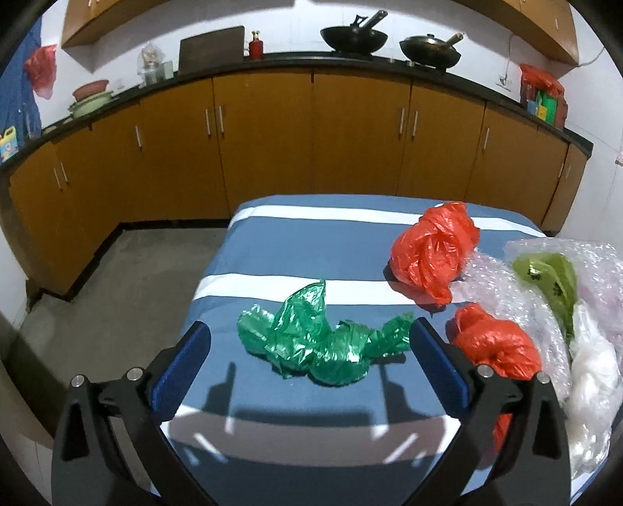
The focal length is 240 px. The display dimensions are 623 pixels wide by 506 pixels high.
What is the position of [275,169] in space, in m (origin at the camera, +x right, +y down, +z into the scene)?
(-0.148, -0.343, 0.934)

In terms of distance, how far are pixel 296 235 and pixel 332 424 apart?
0.200 m

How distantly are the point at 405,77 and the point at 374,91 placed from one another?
0.467 ft

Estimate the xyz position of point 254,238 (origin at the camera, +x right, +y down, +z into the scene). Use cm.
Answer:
(-6.4, -1.7, 26.8)

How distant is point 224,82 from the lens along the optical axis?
685mm

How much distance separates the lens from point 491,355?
0.110m

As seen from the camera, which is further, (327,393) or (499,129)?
(499,129)

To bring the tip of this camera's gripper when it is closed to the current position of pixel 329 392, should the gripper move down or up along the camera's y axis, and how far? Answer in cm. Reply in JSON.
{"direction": "down", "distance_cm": 5.9}

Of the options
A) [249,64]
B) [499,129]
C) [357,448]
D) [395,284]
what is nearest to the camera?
[357,448]

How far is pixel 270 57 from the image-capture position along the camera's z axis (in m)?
1.012

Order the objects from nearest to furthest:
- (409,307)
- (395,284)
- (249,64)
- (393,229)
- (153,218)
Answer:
(409,307), (395,284), (393,229), (249,64), (153,218)

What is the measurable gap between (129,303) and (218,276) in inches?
35.89

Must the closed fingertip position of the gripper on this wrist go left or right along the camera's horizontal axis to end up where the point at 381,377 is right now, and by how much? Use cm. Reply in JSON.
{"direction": "right", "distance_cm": 5.0}

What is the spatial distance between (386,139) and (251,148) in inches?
21.14

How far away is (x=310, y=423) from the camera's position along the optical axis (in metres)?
0.125

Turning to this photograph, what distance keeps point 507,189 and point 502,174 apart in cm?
11.0

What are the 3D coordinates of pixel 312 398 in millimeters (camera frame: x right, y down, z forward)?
(1, 96, 138)

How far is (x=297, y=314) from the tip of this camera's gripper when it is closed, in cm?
2.5

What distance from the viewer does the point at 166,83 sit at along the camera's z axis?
2.118 ft

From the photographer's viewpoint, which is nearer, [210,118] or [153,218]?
[210,118]

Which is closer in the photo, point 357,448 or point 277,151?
point 357,448

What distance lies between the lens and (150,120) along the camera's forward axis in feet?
2.441

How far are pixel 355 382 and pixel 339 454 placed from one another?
54 millimetres

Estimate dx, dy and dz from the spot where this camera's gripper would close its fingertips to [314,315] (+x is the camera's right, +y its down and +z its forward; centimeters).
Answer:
(0.2, 0.6, 2.3)

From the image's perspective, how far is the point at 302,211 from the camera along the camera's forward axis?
12.35 inches

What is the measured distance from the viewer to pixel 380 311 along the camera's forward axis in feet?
0.636

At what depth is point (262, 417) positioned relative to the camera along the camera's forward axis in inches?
4.98
